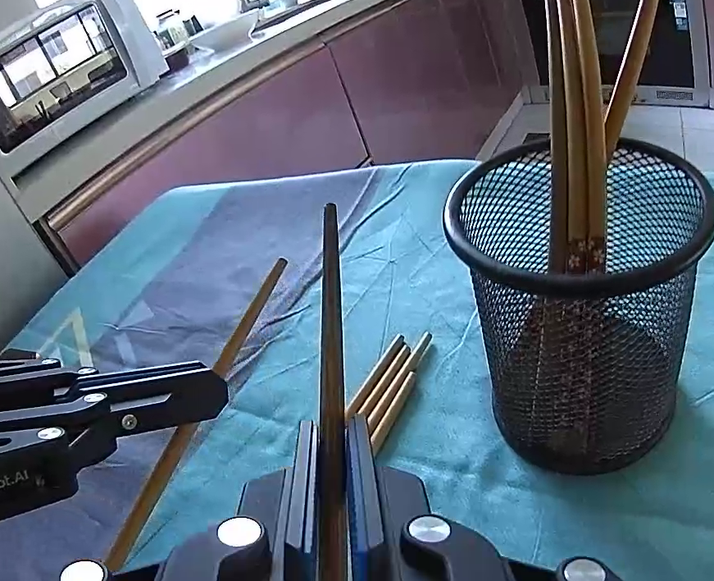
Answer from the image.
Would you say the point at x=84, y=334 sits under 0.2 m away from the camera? no
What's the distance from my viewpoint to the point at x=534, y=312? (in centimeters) Around 13.4 cm.
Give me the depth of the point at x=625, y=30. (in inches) The camera is 68.4 in from the point at x=625, y=30.
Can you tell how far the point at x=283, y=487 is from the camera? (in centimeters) The depth is 9.1 cm.
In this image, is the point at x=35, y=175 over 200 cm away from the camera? no
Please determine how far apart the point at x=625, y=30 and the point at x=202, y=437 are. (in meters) Close to 2.282 m.
